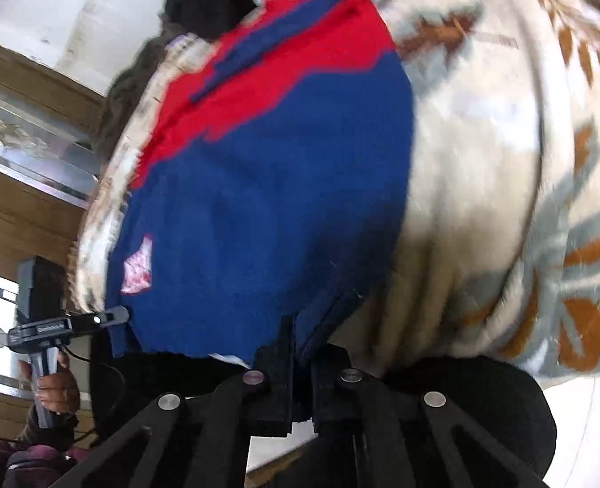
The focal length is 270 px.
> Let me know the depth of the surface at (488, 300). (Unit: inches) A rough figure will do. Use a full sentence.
The surface at (488, 300) appears at a camera distance of 4 in.
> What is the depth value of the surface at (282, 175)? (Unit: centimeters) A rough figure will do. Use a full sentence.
Relative to the camera, the surface at (282, 175) sits at a depth of 16 cm.
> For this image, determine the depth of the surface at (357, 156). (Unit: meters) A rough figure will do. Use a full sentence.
In this image, the depth of the surface at (357, 156) is roughly 0.13 m.
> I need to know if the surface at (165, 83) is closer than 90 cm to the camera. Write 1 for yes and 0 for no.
1
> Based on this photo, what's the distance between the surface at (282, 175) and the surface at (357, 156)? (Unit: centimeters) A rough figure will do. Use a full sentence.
The surface at (357, 156) lies at a distance from the surface at (282, 175) of about 5 cm.
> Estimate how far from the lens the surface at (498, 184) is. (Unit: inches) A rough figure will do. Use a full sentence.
Relative to the camera, the surface at (498, 184) sits at a depth of 4 in.
